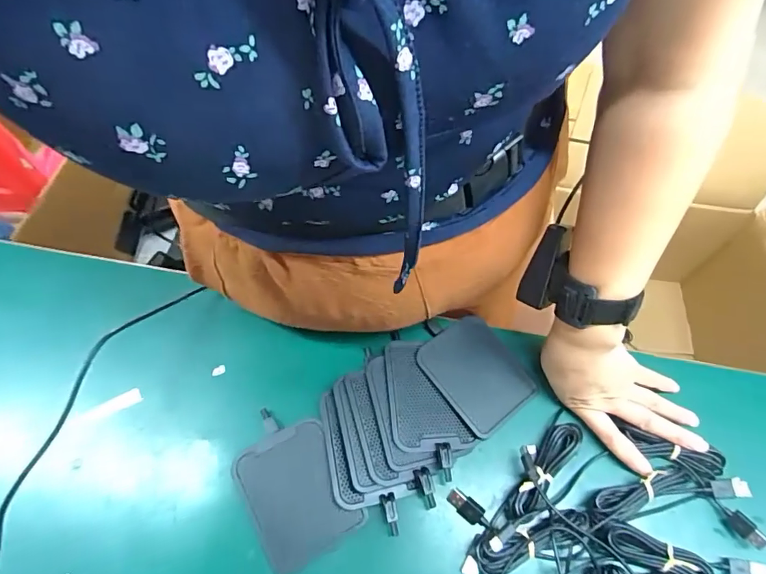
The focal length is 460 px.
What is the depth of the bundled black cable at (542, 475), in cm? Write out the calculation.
Opposite edges: (564, 423), (509, 522)
Physical size ≈ 9.6 cm
Apparent size = sqrt((564 - 509)^2 + (522 - 423)^2) = 113 px
Distance from the camera = focal length * physical size / apparent size = 460 * 9.6 / 113 = 39.1 cm
